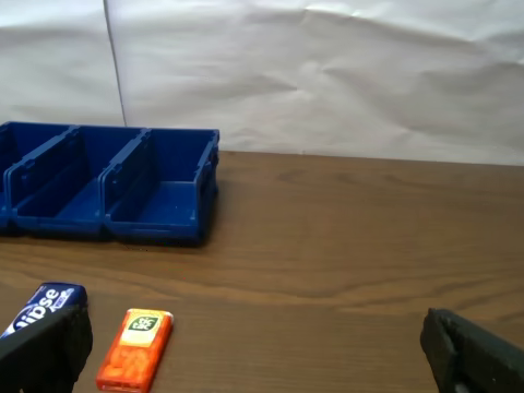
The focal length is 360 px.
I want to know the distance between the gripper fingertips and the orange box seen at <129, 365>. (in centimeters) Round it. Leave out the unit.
20
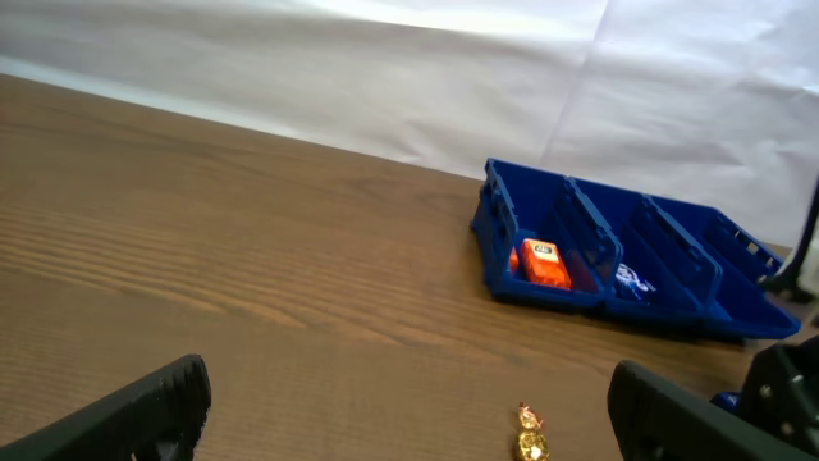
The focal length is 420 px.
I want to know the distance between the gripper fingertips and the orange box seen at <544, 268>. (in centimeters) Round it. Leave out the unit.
33
